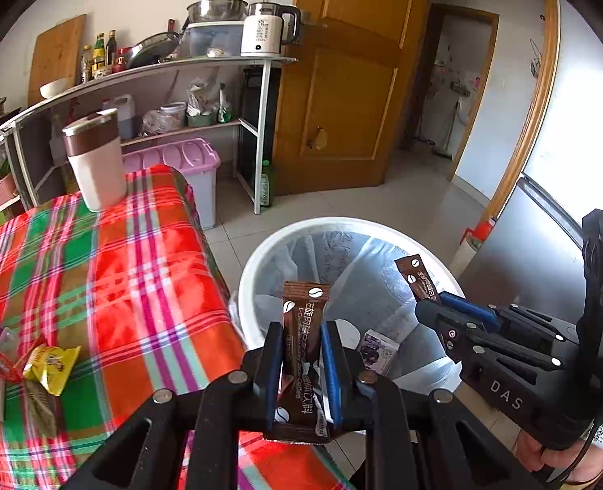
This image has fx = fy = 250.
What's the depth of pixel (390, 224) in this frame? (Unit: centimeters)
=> about 127.6 centimeters
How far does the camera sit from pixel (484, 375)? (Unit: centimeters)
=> about 7.9 centimeters
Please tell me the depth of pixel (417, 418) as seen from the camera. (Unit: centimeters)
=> about 5.8 centimeters
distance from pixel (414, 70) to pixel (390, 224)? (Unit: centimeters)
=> about 96.0 centimeters
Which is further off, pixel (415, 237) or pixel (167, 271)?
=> pixel (415, 237)
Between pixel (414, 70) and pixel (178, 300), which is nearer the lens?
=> pixel (178, 300)
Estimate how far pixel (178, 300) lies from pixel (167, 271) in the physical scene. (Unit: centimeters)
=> about 3.8 centimeters
